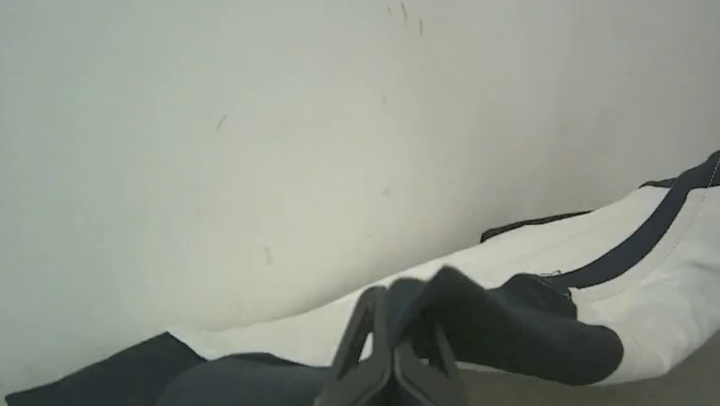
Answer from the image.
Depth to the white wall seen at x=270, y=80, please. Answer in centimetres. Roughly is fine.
Around 42 cm.
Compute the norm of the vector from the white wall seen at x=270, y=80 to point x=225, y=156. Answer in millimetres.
Around 72 mm.
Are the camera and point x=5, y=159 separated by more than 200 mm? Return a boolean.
True
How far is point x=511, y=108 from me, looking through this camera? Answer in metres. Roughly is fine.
Around 0.53 m.
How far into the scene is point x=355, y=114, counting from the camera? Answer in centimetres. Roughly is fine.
Around 46 cm.
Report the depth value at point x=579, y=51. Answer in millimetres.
Around 543 mm.
